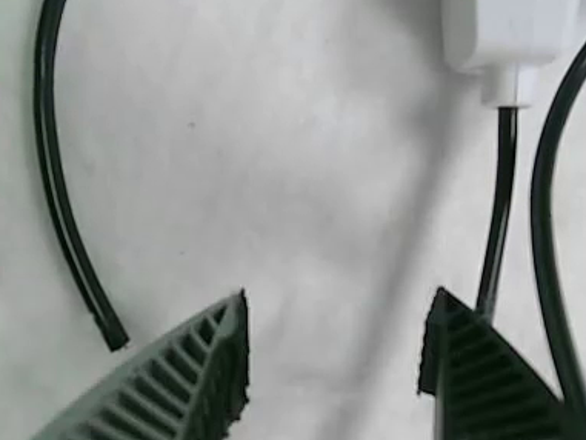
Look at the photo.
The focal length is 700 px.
> Estimate the true distance between the point at (559,99) and the point at (126,131). (in millimetres) No need to be exact.
My estimate is 89 millimeters.
> closest to cam between the point at (406,76) and the point at (509,36)?
The point at (509,36) is closer to the camera.
> As seen in the photo, which lies farther from the camera: the point at (265,276) or the point at (559,99)?
The point at (265,276), it's more distant.
> The point at (352,116) — depth in millimetres? No need to be exact.
Somewhere near 151 millimeters.
> Depth estimate for the point at (563,154), please. (in millimetres) No need to be exact.
It's about 151 millimeters away.
> Camera distance of the point at (126,131) in millimetres? No need to be exact.
152 millimeters.
